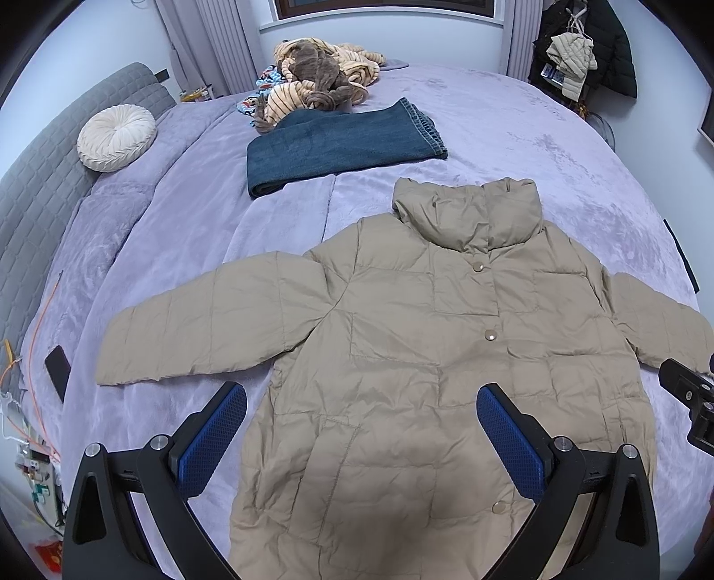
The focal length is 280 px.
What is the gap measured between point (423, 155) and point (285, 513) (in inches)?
25.66

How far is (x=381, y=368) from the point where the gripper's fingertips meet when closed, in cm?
18.0

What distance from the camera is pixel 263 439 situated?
0.272 meters

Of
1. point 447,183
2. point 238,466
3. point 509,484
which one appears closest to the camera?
point 509,484

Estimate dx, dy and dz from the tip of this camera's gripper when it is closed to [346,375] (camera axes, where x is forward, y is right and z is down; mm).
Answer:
(172, -10, 43)

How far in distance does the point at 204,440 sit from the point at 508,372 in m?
0.308

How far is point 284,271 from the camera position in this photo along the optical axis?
377 millimetres

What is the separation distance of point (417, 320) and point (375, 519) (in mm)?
240

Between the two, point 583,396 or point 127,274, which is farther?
point 127,274

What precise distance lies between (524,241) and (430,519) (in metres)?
0.387

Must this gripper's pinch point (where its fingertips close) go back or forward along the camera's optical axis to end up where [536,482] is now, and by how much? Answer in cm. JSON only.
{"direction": "back", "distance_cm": 7.6}

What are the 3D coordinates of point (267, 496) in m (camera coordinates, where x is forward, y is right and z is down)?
(0.241, -0.097, 0.211)

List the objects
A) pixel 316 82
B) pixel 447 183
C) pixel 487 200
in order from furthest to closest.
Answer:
pixel 316 82 > pixel 447 183 > pixel 487 200

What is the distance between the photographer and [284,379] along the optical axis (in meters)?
0.318

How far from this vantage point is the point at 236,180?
534 mm

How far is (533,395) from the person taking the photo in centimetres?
26.1

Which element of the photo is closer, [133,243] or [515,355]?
[515,355]

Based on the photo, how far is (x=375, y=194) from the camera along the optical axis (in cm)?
48.0

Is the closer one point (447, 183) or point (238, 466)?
point (238, 466)

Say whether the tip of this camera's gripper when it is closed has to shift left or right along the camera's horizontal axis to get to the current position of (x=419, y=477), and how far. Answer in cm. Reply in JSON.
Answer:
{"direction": "right", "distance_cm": 6.4}

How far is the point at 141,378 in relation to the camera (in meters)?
0.317

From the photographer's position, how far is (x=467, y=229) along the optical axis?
365mm

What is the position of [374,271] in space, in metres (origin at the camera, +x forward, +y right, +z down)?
(0.377, 0.025, -0.047)

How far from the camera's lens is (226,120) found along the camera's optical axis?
28.05 inches

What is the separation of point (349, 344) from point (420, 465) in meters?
0.158

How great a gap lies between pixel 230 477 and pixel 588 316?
1.763 ft

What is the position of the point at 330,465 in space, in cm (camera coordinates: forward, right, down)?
(25.5, -2.7, 16.8)
